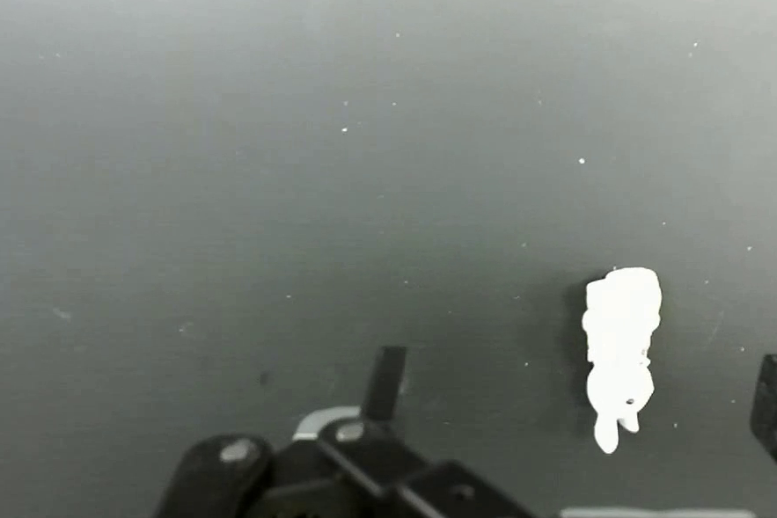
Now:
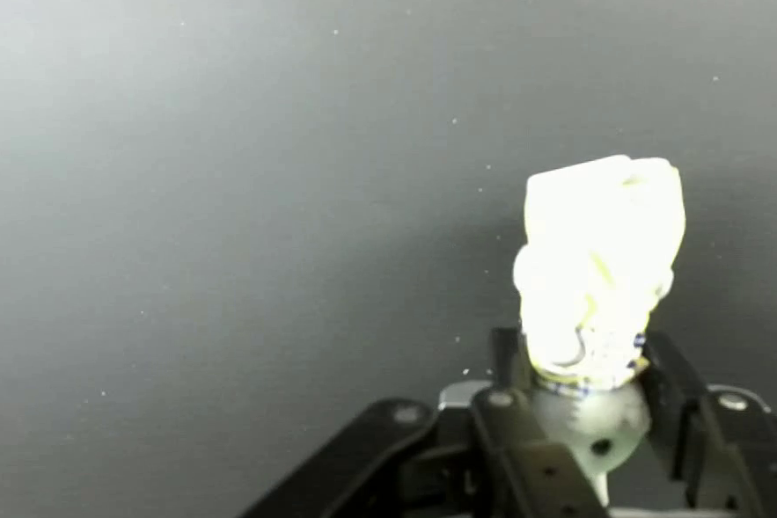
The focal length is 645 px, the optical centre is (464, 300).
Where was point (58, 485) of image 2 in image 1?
out of view
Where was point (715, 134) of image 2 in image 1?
[558, 12]
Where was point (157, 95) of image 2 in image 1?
out of view
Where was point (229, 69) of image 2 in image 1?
out of view
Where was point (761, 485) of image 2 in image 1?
on the gripper
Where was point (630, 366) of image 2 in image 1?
moved
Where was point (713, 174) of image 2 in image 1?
[549, 40]
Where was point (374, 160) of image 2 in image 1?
out of view
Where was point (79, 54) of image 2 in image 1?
out of view
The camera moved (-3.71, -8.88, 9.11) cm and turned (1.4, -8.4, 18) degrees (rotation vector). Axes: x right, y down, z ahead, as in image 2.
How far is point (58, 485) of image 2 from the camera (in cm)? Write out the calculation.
Match in image 1: out of view, so can't triangulate
Depth by eye ≈ 27.1 cm
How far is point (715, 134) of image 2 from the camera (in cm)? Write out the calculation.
Match in image 1: (558, 12)
Lens distortion: small
Without the rotation = (558, 12) rotated by (-1.4, 8.4, -18) degrees = (560, -5)
Parallax in x = 560 - 715 = -155 px
Pixels from centre = 560 - 464 = 96 px
Depth = (focal length * move right - pixels from centre * move ahead) / parallax = (645 * (-3.71) - 96 * 9.11) / (-155) = (-2392.95 - 874.56) / (-155) = -3267.51 / (-155) = 21.1 cm
